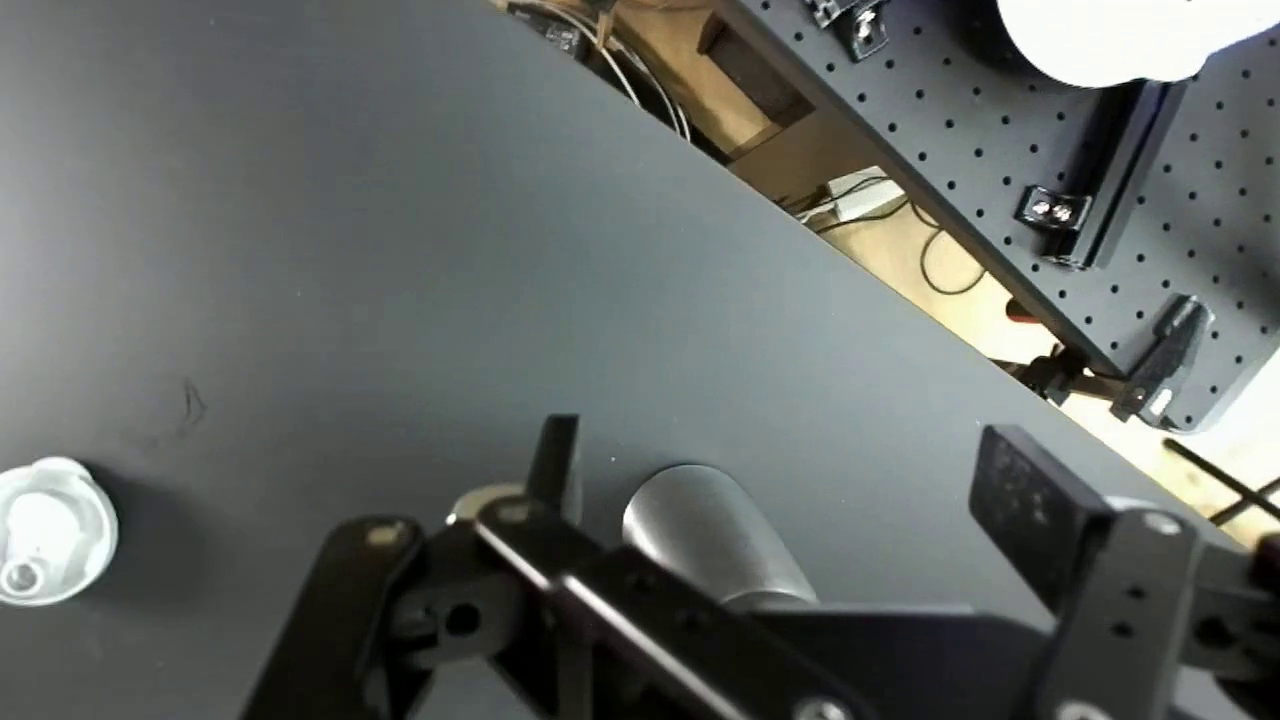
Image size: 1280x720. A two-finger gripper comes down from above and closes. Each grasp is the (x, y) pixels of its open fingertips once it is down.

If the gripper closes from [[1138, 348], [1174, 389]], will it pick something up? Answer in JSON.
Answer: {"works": true}

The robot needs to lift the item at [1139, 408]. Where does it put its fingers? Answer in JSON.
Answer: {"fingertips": [[1115, 353], [1203, 363]]}

